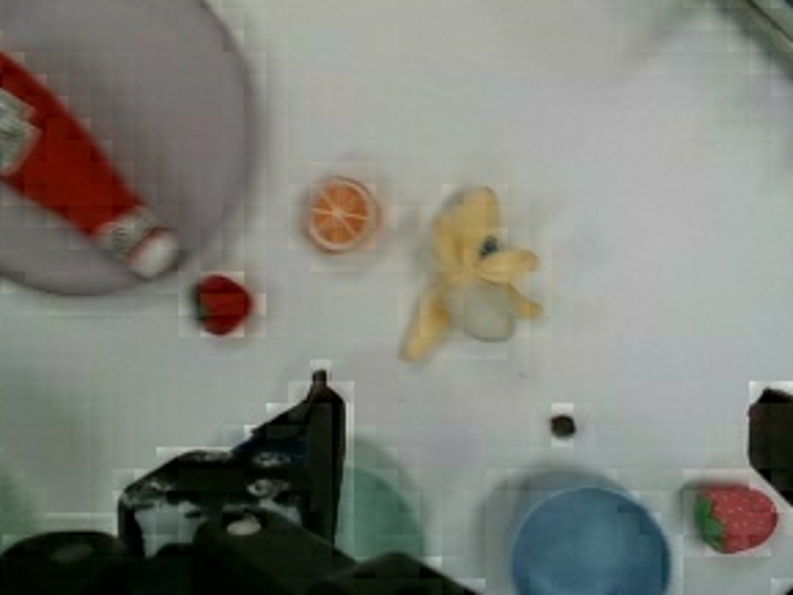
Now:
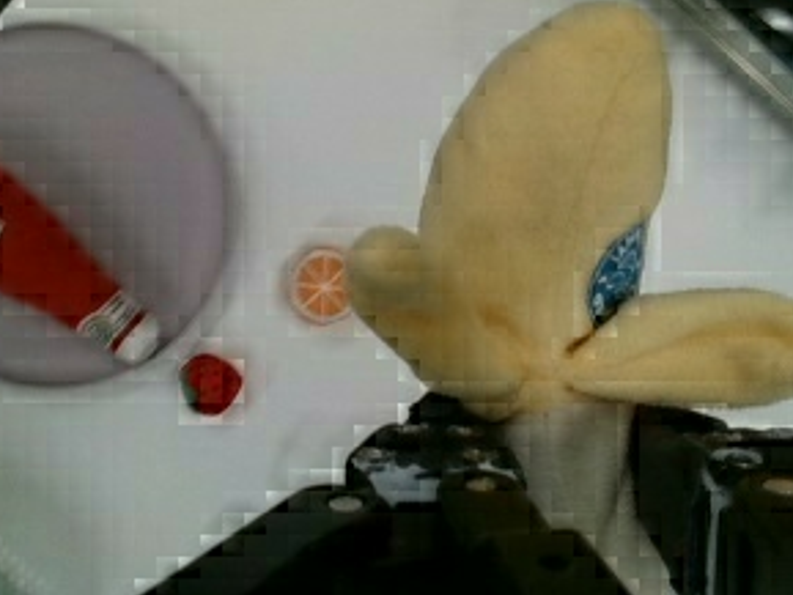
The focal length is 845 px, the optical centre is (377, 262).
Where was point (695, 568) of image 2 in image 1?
on the gripper
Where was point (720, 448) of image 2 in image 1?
on the gripper
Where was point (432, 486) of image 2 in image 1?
on the gripper
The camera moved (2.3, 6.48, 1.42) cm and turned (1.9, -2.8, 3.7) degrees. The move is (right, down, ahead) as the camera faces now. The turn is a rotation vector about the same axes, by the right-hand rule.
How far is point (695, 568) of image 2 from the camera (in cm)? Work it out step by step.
In image 1: it moves with the camera, so can't triangulate
Estimated depth ≈ 13.1 cm
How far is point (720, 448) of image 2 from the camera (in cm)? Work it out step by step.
In image 1: it moves with the camera, so can't triangulate
Estimated depth ≈ 13.1 cm
